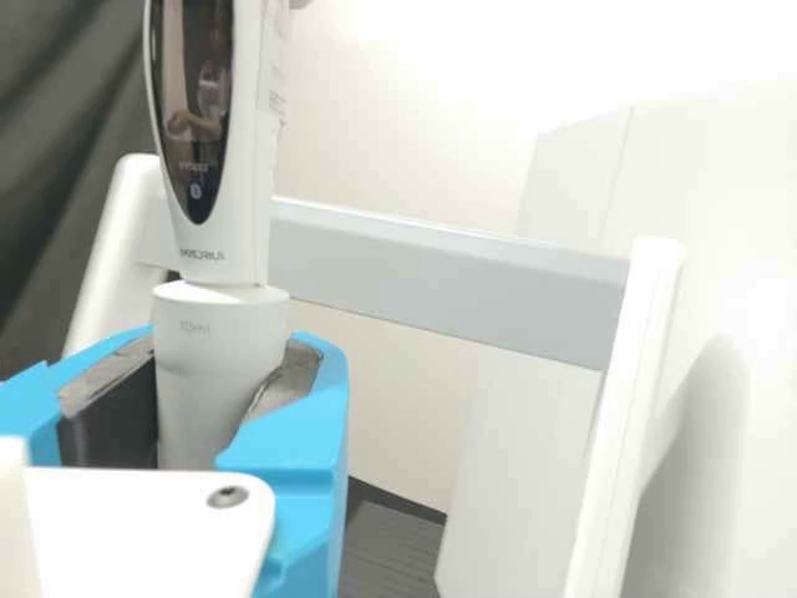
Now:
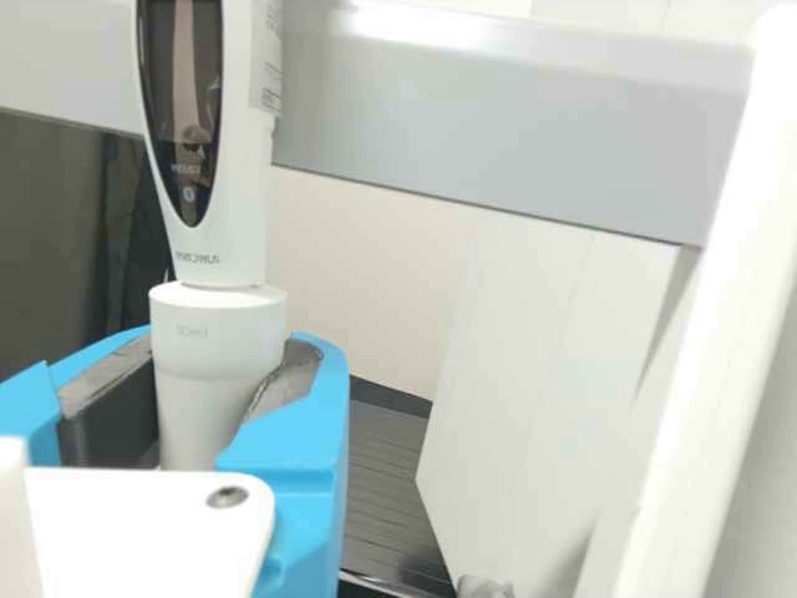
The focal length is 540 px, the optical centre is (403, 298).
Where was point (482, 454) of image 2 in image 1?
[489, 540]
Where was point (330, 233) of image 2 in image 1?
[357, 347]
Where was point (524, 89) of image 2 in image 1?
[500, 270]
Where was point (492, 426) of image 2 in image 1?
[497, 515]
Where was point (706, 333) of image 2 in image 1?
[610, 417]
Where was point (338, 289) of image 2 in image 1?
[361, 399]
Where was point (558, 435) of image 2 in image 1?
[546, 515]
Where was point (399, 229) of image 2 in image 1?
[420, 345]
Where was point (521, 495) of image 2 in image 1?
[519, 571]
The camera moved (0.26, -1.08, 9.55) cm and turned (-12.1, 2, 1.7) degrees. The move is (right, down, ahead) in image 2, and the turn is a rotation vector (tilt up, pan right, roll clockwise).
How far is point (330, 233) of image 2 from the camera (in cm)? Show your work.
Same point in image 1: (357, 347)
Lens distortion: small
Without the rotation = (357, 347) rotated by (12.1, -2, -1.7) degrees = (338, 234)
Parallax in x = 338 - 330 = 8 px, too small to triangulate
Depth by eye ≈ 105.4 cm
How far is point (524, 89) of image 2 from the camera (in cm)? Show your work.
Same point in image 1: (500, 270)
Lens distortion: small
Without the rotation = (500, 270) rotated by (12.1, -2, -1.7) degrees = (481, 150)
Parallax in y = 150 - 89 = 61 px
Pixels from centre = 150 - 298 = -148 px
Depth = (focal length * move down - pixels from centre * move ahead) / parallax = (540 * (-1.08) - (-148) * 9.55) / 61 = (-583.2 - (-1413.4)) / 61 = 830.2 / 61 = 13.6 cm
